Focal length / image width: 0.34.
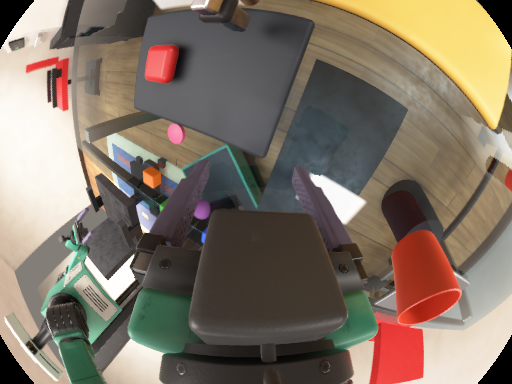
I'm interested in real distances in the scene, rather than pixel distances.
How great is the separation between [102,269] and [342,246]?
164.8cm

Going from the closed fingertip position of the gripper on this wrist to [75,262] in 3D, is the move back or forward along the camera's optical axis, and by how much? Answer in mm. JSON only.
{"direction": "forward", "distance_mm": 288}

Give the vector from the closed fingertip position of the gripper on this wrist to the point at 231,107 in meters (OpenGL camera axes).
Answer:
(-0.022, 0.069, -0.004)

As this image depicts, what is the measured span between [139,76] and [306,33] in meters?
0.238

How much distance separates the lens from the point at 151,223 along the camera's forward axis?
2.044 m

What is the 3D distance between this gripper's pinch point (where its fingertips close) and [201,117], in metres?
0.093

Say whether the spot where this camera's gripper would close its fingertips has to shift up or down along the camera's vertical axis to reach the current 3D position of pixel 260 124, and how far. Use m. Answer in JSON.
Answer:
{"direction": "up", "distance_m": 0.048}

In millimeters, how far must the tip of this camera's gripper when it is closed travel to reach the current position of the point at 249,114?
59

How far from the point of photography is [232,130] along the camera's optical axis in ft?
0.605

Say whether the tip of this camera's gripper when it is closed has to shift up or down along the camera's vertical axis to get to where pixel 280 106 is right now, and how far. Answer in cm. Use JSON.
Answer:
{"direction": "up", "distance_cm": 6.2}

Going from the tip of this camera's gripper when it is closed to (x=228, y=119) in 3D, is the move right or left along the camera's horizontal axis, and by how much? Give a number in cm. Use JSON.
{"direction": "left", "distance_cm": 2.6}

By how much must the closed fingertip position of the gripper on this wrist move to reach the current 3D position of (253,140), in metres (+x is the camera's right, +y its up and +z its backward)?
(0.002, 0.034, -0.014)

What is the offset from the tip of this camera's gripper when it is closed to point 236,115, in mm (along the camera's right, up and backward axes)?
(-16, 60, -7)

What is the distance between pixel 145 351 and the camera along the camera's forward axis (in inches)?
76.68

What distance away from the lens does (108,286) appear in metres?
2.622

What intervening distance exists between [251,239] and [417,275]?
216 millimetres

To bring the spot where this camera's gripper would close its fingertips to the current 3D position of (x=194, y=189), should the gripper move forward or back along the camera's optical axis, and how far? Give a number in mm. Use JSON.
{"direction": "back", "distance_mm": 50}

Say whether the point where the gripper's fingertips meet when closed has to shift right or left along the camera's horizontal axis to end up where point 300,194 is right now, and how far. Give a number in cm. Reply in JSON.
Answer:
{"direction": "right", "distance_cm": 4.1}

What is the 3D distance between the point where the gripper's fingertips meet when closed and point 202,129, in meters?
0.086

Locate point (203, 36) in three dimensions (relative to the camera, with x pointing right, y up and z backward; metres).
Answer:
(-0.058, 0.172, -0.136)
